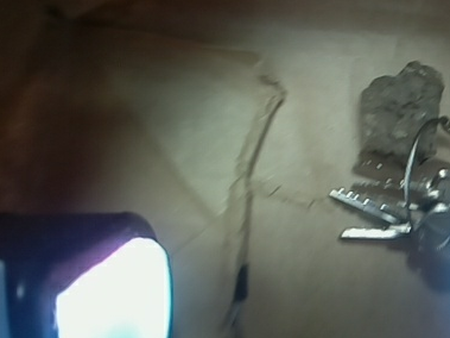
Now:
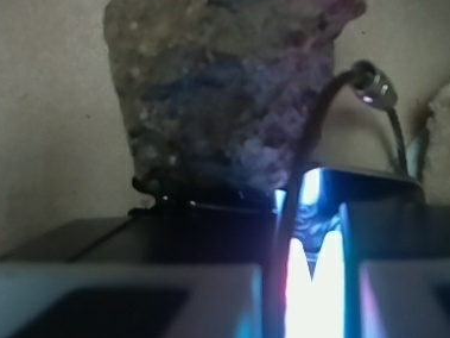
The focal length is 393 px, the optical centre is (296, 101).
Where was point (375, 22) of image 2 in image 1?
out of view
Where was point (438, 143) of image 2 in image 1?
out of view
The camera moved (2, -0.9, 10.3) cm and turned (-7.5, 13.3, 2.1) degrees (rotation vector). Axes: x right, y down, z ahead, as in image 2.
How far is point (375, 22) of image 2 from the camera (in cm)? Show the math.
Match in image 1: out of view, so can't triangulate
Depth ≈ 7.5 cm
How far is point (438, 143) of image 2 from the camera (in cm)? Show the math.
Match in image 1: out of view, so can't triangulate
Depth ≈ 7.3 cm
